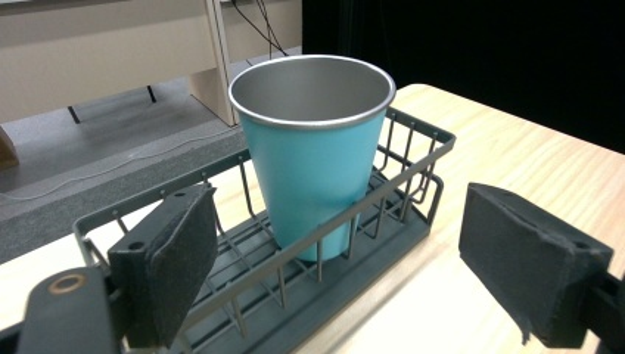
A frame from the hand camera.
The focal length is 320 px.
Input: At which pixel can you see the cup, and how far away, in cm?
Output: column 313, row 151, 14.6 cm
